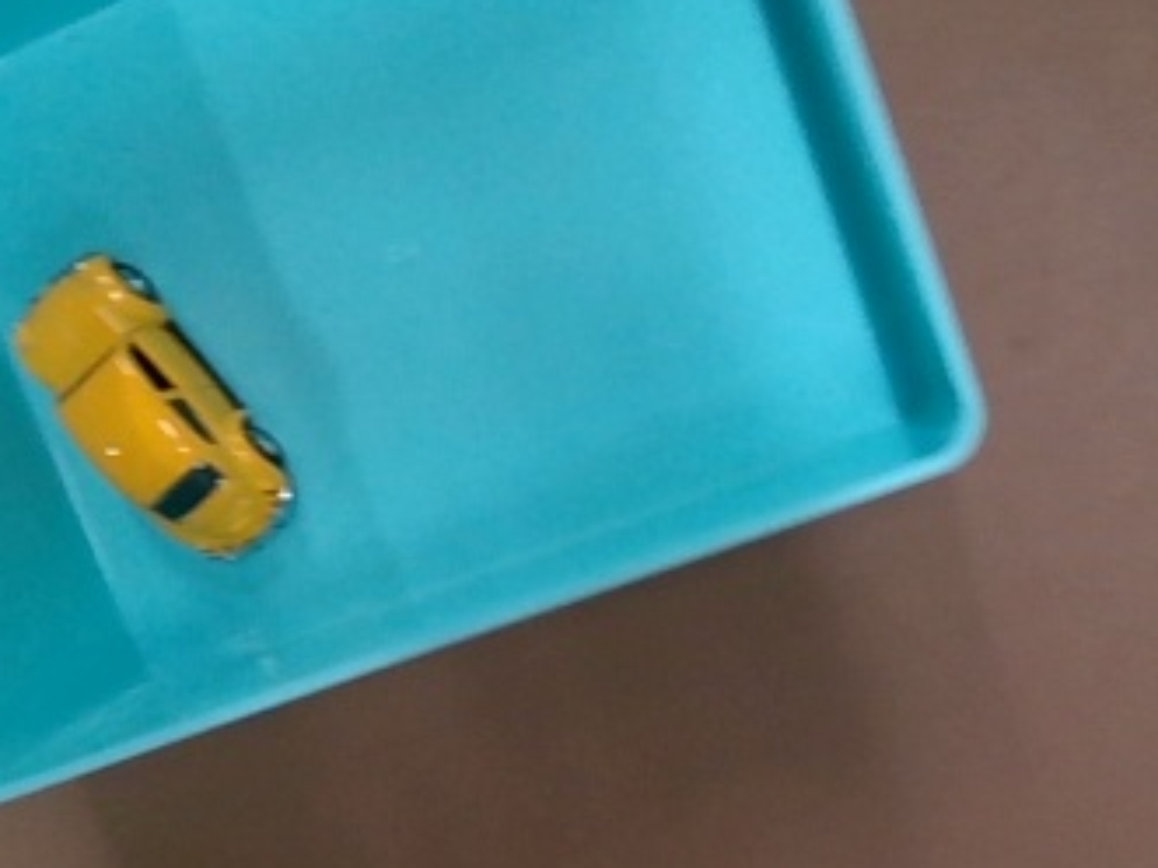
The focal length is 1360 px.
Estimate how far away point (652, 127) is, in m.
0.44
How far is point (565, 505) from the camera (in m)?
0.47
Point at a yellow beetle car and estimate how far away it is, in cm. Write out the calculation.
Pixel: (145, 404)
Edge pixels: (52, 284), (254, 544)
Size in pixels = sqrt((254 - 52)**2 + (544 - 284)**2) = 329 px
Real size ~ 10.7 cm
Depth = focal length * real size / size in pixels = 1360 * 10.7 / 329 = 44.2 cm
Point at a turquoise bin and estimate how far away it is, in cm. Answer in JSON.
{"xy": [456, 75], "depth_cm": 44.1}
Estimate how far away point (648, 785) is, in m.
0.48
